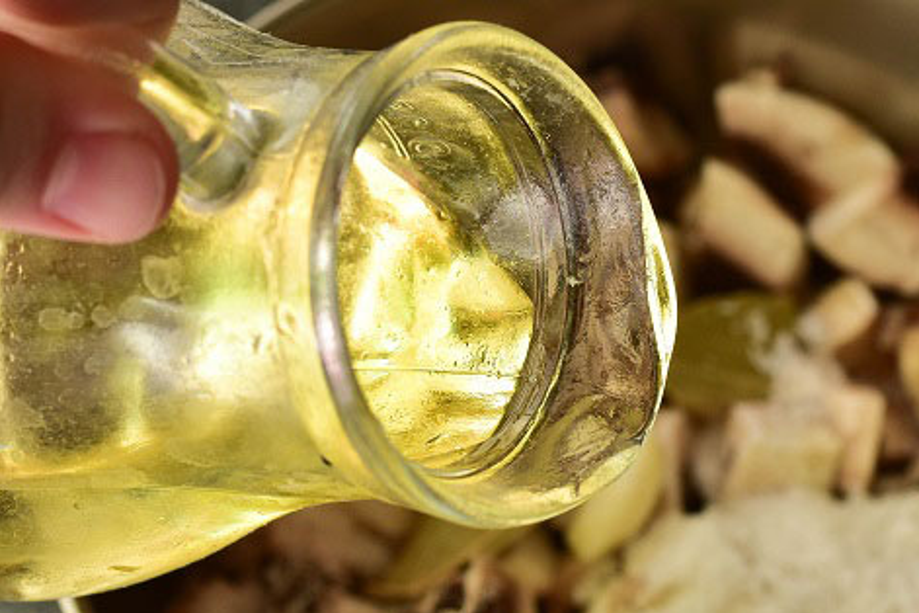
Q1. Between the bottle opening at (486,278) and the surface at (166,608), what's the distance? No need to be exact.
A1. roughly 9 centimetres

Q2. Tell me how far into the scene the bottle opening at (486,278) sits, measured from the camera. No need to be exact.
A2. roughly 27 centimetres

Q3. the depth at the surface at (221,477)? No need to be exact.
A3. roughly 24 centimetres

Q4. Can you tell me which is farther away, the surface at (80,108) or the surface at (166,608)?
A4. the surface at (166,608)

Q5. Need depth of the surface at (787,498) from the camera. No need to be exact.
A5. roughly 35 centimetres

Q6. Measure how far the surface at (221,477) and the surface at (80,108) are from each other. No need to be exact.
A6. roughly 5 centimetres

